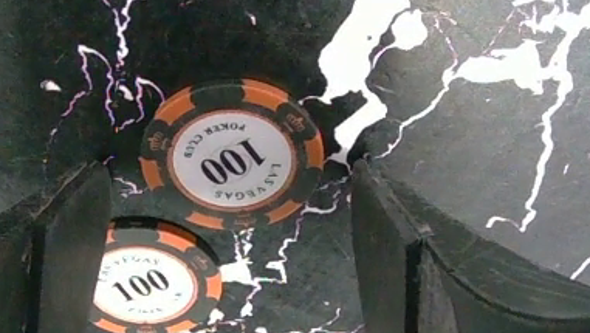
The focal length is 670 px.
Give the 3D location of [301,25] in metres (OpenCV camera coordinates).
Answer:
(0.001, -0.028, 0.130)

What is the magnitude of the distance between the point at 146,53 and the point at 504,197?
0.089 metres

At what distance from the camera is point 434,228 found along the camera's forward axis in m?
0.104

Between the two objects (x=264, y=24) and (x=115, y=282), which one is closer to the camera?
(x=264, y=24)

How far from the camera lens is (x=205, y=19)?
0.128m

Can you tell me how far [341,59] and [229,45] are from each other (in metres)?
0.023

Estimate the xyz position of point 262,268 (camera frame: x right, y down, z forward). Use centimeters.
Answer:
(-0.8, 2.5, 17.3)

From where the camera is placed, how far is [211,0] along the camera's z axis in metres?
0.126

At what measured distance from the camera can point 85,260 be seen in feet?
0.420

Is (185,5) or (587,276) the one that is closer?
(185,5)

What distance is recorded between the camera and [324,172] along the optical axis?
15.4 cm

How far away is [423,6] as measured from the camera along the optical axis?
0.425ft

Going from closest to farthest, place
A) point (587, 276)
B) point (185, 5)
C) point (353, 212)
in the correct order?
1. point (185, 5)
2. point (353, 212)
3. point (587, 276)

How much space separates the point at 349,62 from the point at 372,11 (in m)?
0.012

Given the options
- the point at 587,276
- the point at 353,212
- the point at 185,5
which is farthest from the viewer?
the point at 587,276

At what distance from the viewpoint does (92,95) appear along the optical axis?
0.137m

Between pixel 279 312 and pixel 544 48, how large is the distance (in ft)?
0.311

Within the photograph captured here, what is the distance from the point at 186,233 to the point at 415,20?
0.241 ft

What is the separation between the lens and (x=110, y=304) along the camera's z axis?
0.569 feet

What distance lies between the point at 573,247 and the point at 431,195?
0.042m

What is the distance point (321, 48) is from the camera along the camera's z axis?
0.134m

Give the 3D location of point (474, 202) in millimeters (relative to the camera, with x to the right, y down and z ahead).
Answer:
(42, 8, 162)

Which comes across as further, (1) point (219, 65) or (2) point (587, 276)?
(2) point (587, 276)
